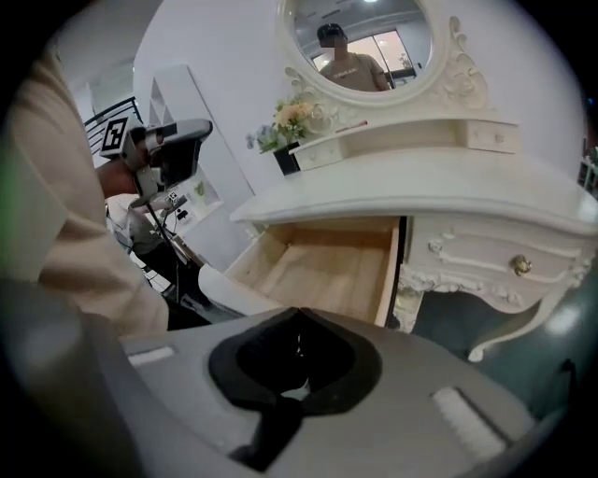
Q: Of point (x=376, y=224) and point (x=255, y=189), which has the smaller depth? Answer in a sentence.
A: Of point (x=376, y=224) and point (x=255, y=189), the camera is closer to point (x=376, y=224).
Q: Compare point (x=310, y=268) with point (x=211, y=144): which one is closer to the camera? Answer in a sentence.
A: Of the two, point (x=310, y=268) and point (x=211, y=144), the one nearest the camera is point (x=310, y=268).
Q: What's the straight distance from point (x=324, y=151) over to point (x=211, y=144)? (Unit: inches) Answer in a sentence.
A: The real-world distance between point (x=324, y=151) and point (x=211, y=144) is approximately 33.7 inches.
Q: What's the distance from my viewpoint to point (x=364, y=129)? (Unit: inches) Answer in a sentence.
A: Seen from the camera, point (x=364, y=129) lies at a depth of 12.9 inches.
Q: Which lies at a shorter distance from the camera: point (x=324, y=151) or point (x=207, y=256)? Answer in a sentence.
A: Comparing how far point (x=324, y=151) and point (x=207, y=256) are from the camera, the nearer is point (x=324, y=151).
